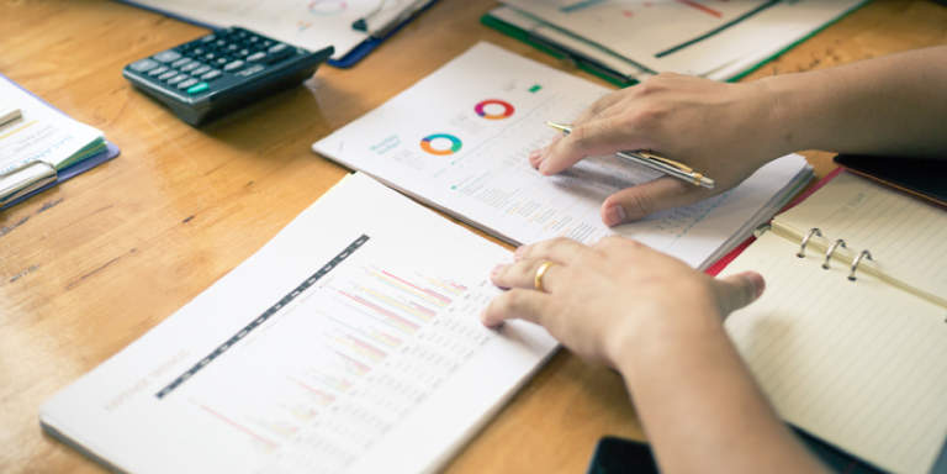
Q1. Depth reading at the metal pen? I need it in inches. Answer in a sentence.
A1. Relative to the camera, the metal pen sits at a depth of 24.2 in.

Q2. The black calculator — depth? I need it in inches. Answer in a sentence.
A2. The distance from the camera to the black calculator is 27.6 in.

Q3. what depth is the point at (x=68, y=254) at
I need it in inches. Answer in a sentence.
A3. Measured from the camera, the point at (x=68, y=254) is 23.9 in away.

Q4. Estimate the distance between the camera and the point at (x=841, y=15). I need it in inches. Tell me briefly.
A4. The point at (x=841, y=15) is at a depth of 32.0 in.

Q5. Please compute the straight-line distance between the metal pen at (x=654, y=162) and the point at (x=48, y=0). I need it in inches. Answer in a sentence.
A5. distance from the metal pen at (x=654, y=162) to the point at (x=48, y=0) is roughly 21.9 in

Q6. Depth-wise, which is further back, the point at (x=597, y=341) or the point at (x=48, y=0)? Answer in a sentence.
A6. From the camera's viewpoint, the farther of the point at (x=597, y=341) and the point at (x=48, y=0) is the point at (x=48, y=0).

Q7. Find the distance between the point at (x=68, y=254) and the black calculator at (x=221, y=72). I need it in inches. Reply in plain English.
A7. Straight-line distance, the point at (x=68, y=254) to the black calculator at (x=221, y=72): 6.8 in.

